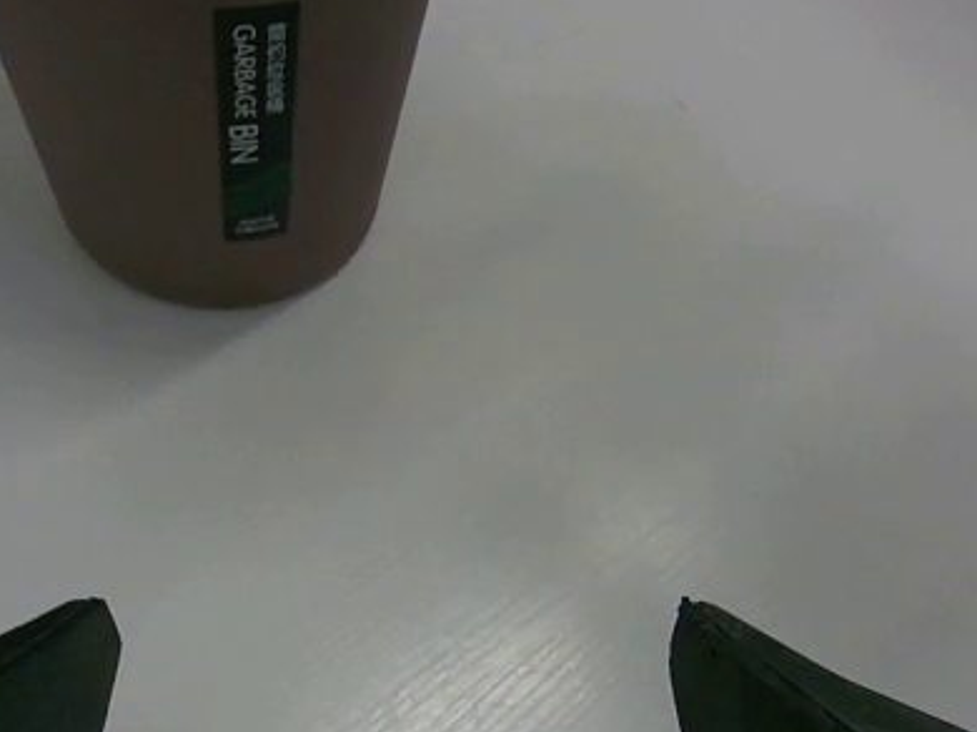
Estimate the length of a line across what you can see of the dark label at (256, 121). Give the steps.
Actual size ≈ 2.7 cm
Edges: (221, 121), (294, 121)
Apparent size = 294 − 221 = 73 px
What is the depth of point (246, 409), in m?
0.443
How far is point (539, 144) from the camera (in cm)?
53.2
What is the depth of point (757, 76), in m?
0.578
